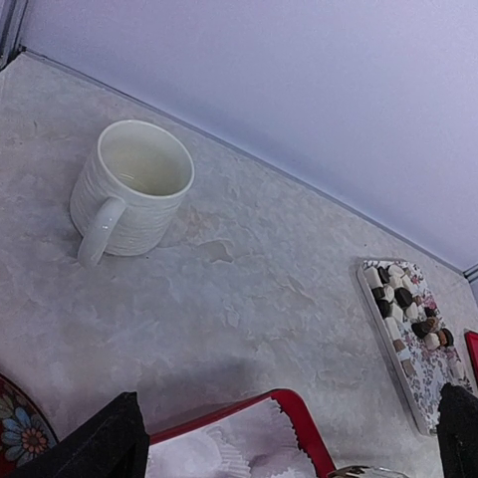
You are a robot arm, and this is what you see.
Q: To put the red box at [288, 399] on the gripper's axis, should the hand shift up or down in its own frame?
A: Move down.
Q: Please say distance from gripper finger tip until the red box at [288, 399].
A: 200 millimeters in a straight line.
